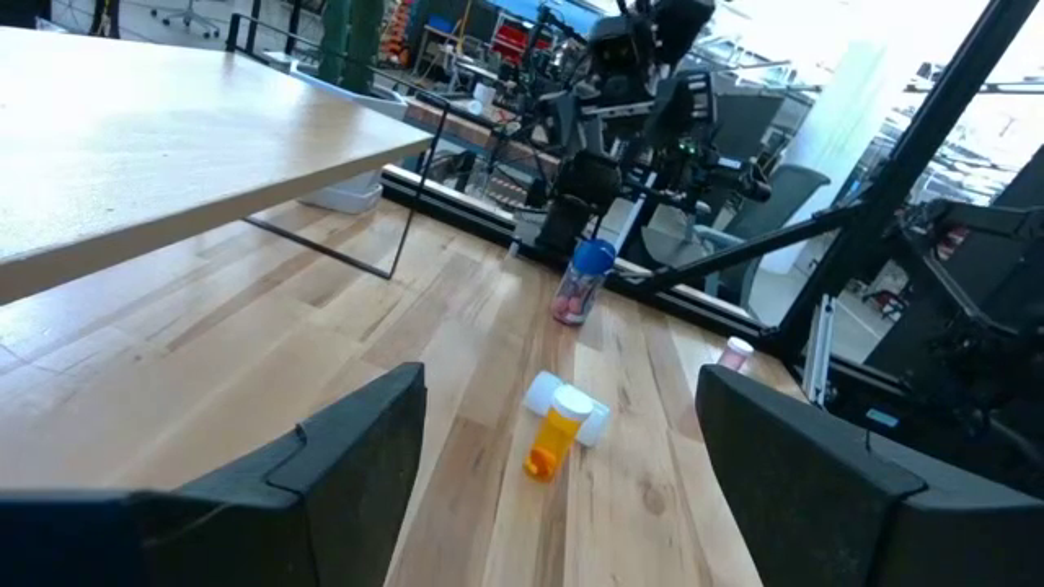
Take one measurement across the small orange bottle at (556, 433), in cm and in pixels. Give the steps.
True size ~ 6.7 cm
Edges: (535, 478), (578, 390)
Size in the image = sqrt((578 - 535)**2 + (478 - 390)**2) = 98 px
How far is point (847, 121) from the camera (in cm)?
358.7
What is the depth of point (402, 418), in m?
0.088
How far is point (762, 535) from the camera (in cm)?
8.4
